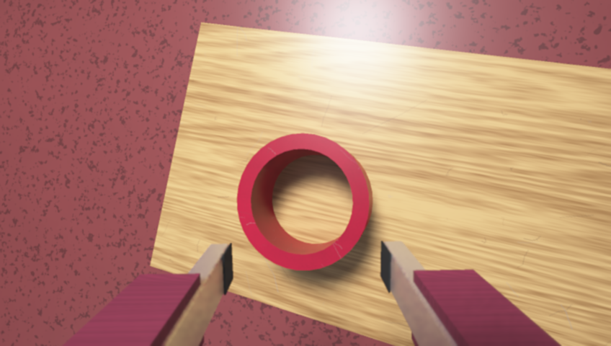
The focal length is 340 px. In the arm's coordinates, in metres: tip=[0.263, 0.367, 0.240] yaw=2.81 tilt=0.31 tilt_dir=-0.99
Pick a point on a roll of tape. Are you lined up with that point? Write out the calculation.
Roll of tape: at (264, 216)
Spot straight below the gripper: (348, 223)
Gap right in the image ≈ -0.065 m
Gap up in the image ≈ 0.007 m
Image right, in the arm's axes = (cos(yaw), sin(yaw)) = (cos(2.81), sin(2.81)) = (-0.946, 0.326)
Image up, in the arm's axes = (-sin(yaw), cos(yaw)) = (-0.326, -0.946)
Move = gap right × image right + gap up × image up = -0.065 × (-0.946, 0.326) + 0.007 × (-0.326, -0.946) = (0.059, -0.028) m
Goal = tip + move = (0.263, 0.367) + (0.059, -0.028) = (0.322, 0.339) m
Distance to move = √(0.059² + (-0.028)²) = 0.065 m
Lined up (within 0.02 m)? 0.065 ≥ 0.02, so no
